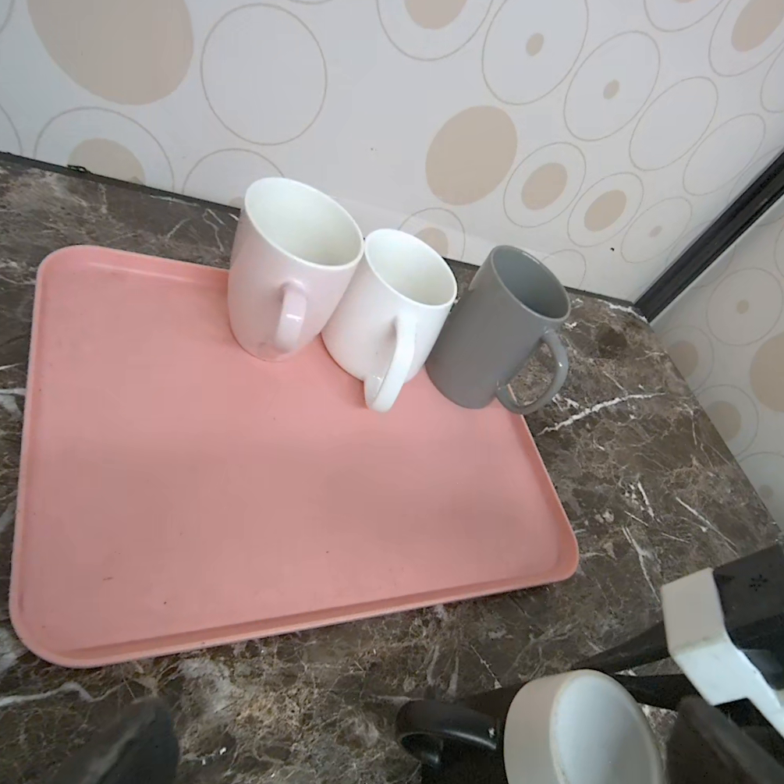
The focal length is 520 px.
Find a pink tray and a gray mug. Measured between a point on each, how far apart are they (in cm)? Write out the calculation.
Pink tray: at (232, 505), depth ≈ 32.5 cm
Gray mug: at (507, 317), depth ≈ 40.9 cm
Gap across the image ≈ 22.4 cm
Depth gap = 40.9 − 32.5 = 8.4 cm
Total distance = √(gap across the image² + depth gap²) = √(22.4² + 8.4²) = 23.9 cm
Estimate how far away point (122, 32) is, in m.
0.387
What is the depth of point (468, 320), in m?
0.431
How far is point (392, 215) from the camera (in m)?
0.592
